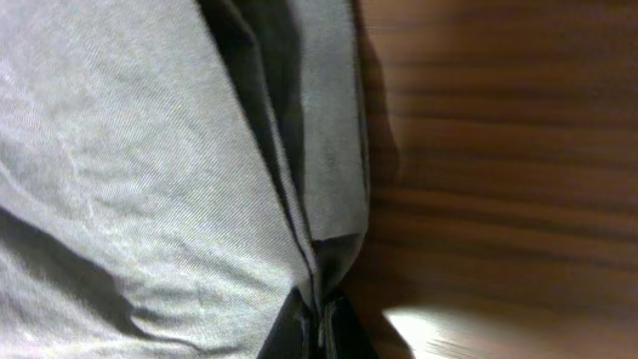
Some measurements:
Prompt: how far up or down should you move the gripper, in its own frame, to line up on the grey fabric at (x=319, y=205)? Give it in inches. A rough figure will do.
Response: 1 in up

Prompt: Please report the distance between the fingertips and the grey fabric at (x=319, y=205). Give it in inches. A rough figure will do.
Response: 1 in

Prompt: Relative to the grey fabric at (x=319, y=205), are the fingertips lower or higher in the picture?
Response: lower

